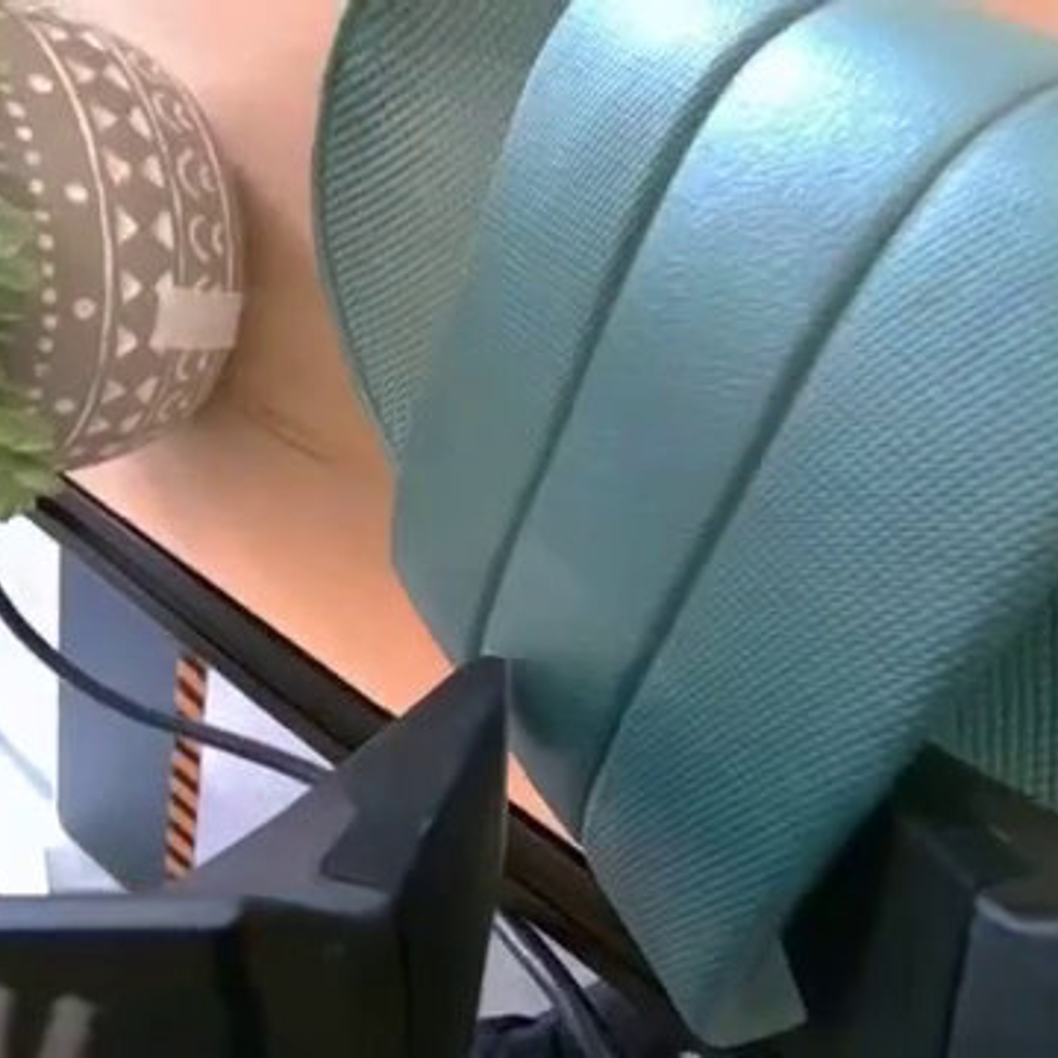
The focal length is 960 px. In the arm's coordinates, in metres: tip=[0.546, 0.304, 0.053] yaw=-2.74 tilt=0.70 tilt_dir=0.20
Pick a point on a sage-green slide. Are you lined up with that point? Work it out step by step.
Sage-green slide: at (821, 442)
Going straight down, the gripper lands at: (633, 694)
Error right in the image ≈ 0.026 m
Error up in the image ≈ 0.033 m
Image right, in the arm's axes = (cos(yaw), sin(yaw)) = (cos(-2.74), sin(-2.74)) = (-0.920, -0.391)
Image up, in the arm's axes = (-sin(yaw), cos(yaw)) = (0.391, -0.920)
Move = error right · image right + error up · image up = 0.026 · (-0.920, -0.391) + 0.033 · (0.391, -0.920) = (-0.011, -0.041) m
Target = tip + move = (0.546, 0.304) + (-0.011, -0.041) = (0.535, 0.263) m
Distance to move = √((-0.011)² + (-0.041)²) = 0.042 m
Lined up (within 0.02 m)? 0.042 ≥ 0.02, so no
